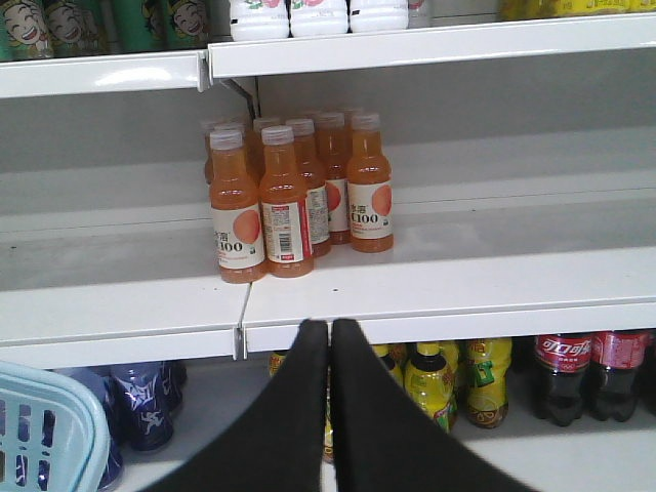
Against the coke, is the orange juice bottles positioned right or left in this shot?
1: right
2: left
2

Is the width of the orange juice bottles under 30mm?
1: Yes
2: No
2

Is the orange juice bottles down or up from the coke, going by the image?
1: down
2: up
2

